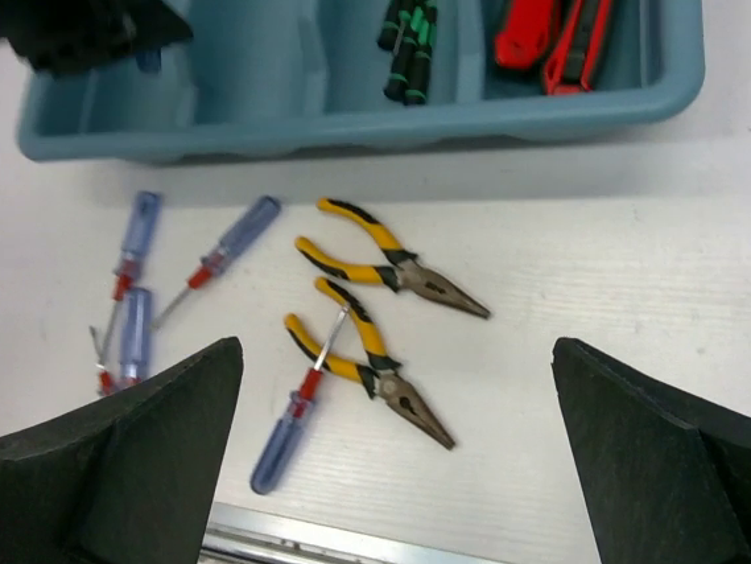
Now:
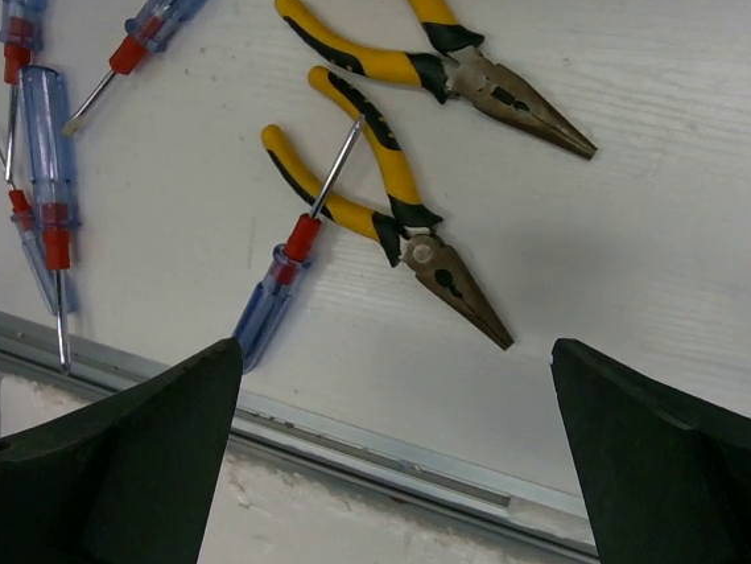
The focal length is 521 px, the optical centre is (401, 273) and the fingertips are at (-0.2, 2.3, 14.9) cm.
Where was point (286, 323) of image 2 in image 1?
[297, 449]
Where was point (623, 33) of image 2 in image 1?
[496, 247]
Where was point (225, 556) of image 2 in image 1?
out of view
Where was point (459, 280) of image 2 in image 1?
[415, 403]
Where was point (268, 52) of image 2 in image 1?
[289, 271]
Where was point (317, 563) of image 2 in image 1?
out of view
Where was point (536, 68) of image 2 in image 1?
[449, 269]
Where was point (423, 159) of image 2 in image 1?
[386, 328]
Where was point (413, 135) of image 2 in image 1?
[380, 313]
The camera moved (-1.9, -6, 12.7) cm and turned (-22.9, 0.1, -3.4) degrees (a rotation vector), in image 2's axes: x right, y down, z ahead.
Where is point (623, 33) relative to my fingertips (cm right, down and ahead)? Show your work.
Match in image 1: (496, 247)
Lens distortion: small
Without the rotation = (496, 247) rotated by (22.9, -0.1, 3.4) degrees = (513, 28)
Parallax in x = 513 - 623 = -110 px
Pixels from centre = 513 - 401 = 112 px
Depth = (focal length · move right - pixels from centre · move ahead) / parallax = (521 · (-1.9) - 112 · 12.7) / (-110) = (-989.9 - 1422.4) / (-110) = -2412.3 / (-110) = 21.9 cm
Right of the camera ≈ 9.5 cm
Down from the camera ≈ -10.2 cm
From the fingertips = (right, down, depth) - fingertips = (9.5, -10.2, 21.9) - (-0.2, 2.3, 14.9) = (9.7, -12.5, 7.0) cm
Would closing now pinch that exact spot? no
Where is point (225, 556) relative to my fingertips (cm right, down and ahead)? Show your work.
Match in image 1: out of view, so can't triangulate
Estimated depth ≈ 31.7 cm
Right of the camera ≈ -10.9 cm
Down from the camera ≈ 17.5 cm
From the fingertips = (right, down, depth) - fingertips = (-10.9, 17.5, 31.7) - (-0.2, 2.3, 14.9) = (-10.7, 15.2, 16.8) cm
Would closing now pinch that exact spot? no
